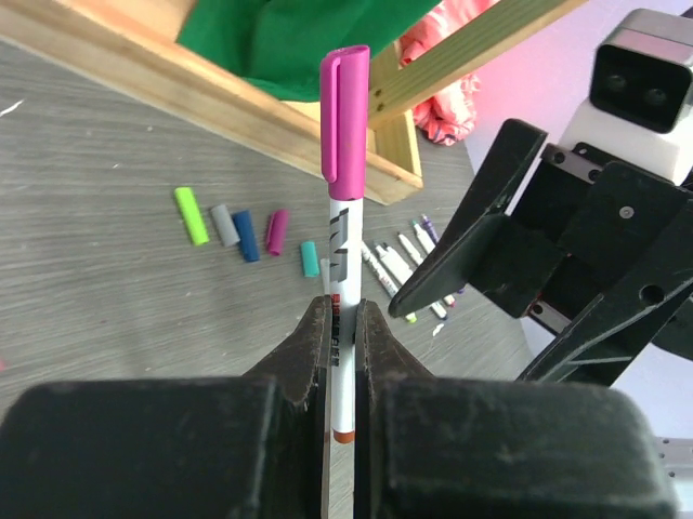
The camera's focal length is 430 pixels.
Tell me: point (161, 197) or point (404, 111), which is nearer the camera?
Answer: point (161, 197)
Relative to the camera, is point (207, 190) farther off than point (439, 261)?
Answer: yes
As seen in the photo, which lies farther from the camera: point (188, 105) or point (526, 229)?
Answer: point (188, 105)
